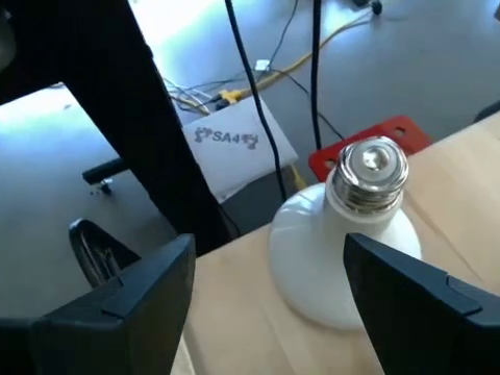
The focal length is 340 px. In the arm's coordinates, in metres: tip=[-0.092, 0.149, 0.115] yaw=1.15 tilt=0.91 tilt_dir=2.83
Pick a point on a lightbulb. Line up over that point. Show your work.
Lightbulb: pixel (309, 260)
Spot straight below the gripper: (286, 320)
Offset right in the picture ≈ 0.015 m
Offset up in the picture ≈ 0.024 m
Picture right, in the arm's axes = (cos(yaw), sin(yaw)) = (cos(1.15), sin(1.15)) = (0.408, 0.913)
Picture up, in the arm's axes = (-sin(yaw), cos(yaw)) = (-0.913, 0.408)
Move = offset right × picture right + offset up × picture up = 0.015 × (0.408, 0.913) + 0.024 × (-0.913, 0.408) = (-0.016, 0.023) m
Goal = tip + move = (-0.092, 0.149) + (-0.016, 0.023) = (-0.108, 0.172) m
Length of the move = √((-0.016)² + 0.023²) = 0.028 m
Lined up before moving (within 0.02 m)? 0.028 ≥ 0.02, so no
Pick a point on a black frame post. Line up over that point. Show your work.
Black frame post: pixel (169, 135)
Spot straight below the gripper: (286, 320)
Offset right in the picture ≈ -0.121 m
Offset up in the picture ≈ 0.211 m
Picture right, in the arm's axes = (cos(yaw), sin(yaw)) = (cos(1.15), sin(1.15)) = (0.408, 0.913)
Picture up, in the arm's axes = (-sin(yaw), cos(yaw)) = (-0.913, 0.408)
Move = offset right × picture right + offset up × picture up = -0.121 × (0.408, 0.913) + 0.211 × (-0.913, 0.408) = (-0.242, -0.024) m
Goal = tip + move = (-0.092, 0.149) + (-0.242, -0.024) = (-0.334, 0.125) m
Length of the move = √((-0.242)² + (-0.024)²) = 0.243 m
Lined up before moving (within 0.02 m)? 0.243 ≥ 0.02, so no
